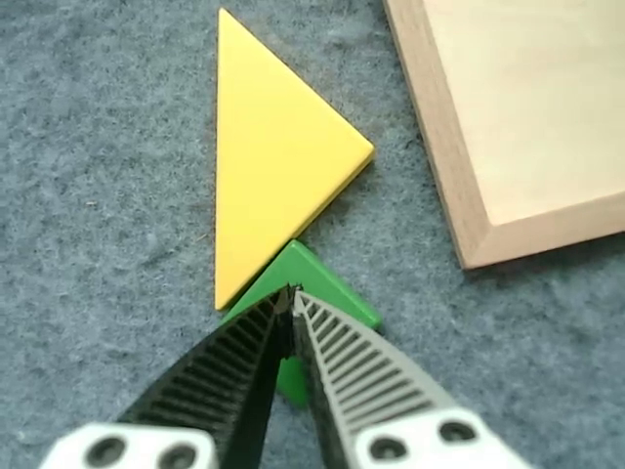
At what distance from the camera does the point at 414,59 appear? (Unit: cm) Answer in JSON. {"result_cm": 13.2}
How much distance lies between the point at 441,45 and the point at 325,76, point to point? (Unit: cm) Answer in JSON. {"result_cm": 3.7}
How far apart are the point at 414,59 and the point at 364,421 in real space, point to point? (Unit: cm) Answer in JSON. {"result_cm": 10.3}
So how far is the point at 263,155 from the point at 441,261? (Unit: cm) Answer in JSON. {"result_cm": 6.4}
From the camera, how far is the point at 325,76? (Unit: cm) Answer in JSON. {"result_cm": 14.6}
